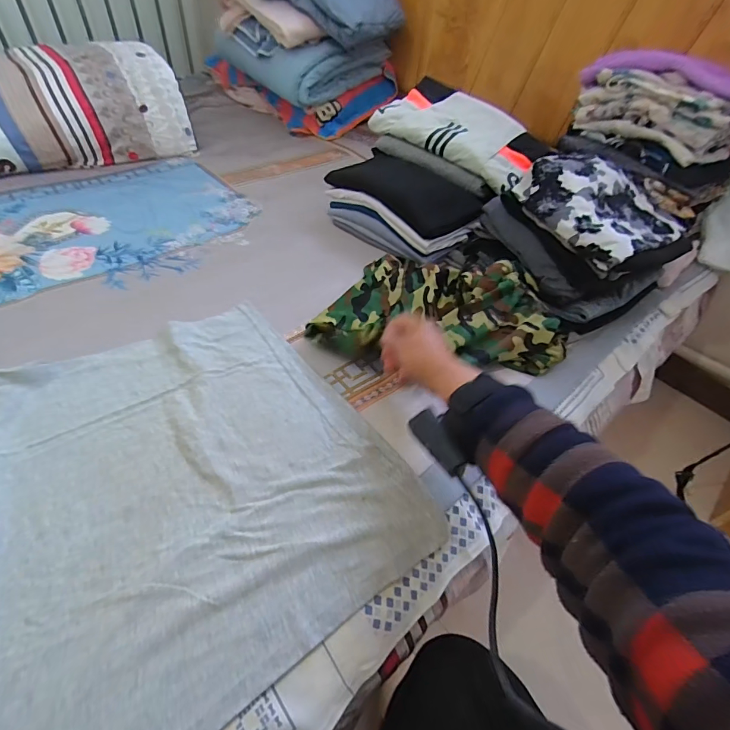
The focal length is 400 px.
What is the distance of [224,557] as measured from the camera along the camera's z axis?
0.40m

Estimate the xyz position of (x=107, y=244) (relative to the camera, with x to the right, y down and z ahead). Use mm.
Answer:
(-486, -229, 759)

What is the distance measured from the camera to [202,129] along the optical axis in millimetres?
1172

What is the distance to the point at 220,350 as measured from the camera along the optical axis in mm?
585

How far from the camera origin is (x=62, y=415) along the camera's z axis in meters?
0.49

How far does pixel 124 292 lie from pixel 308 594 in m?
0.57

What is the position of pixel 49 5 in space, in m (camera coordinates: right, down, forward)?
(-1.008, -1.150, 1.276)

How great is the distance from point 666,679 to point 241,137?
137.6cm

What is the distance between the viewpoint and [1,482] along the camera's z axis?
1.410 feet

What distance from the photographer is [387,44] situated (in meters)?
1.21

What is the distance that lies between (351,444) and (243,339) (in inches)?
9.75

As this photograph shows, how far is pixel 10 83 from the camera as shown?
2.954 feet

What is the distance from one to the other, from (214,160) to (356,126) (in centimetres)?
47.9

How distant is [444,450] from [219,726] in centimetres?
29.3

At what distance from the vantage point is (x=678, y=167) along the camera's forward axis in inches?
28.78

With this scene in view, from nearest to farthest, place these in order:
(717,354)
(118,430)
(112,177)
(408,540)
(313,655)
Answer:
(313,655) → (408,540) → (118,430) → (112,177) → (717,354)

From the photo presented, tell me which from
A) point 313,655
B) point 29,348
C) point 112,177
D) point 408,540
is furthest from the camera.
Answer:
point 112,177

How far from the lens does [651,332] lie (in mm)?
714

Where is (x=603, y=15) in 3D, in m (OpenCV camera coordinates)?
(0.540, -0.792, 0.902)

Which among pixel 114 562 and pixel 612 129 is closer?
pixel 114 562

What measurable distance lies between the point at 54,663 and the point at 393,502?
12.81 inches

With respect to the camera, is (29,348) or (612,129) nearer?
(29,348)

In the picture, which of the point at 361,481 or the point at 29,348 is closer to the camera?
the point at 361,481
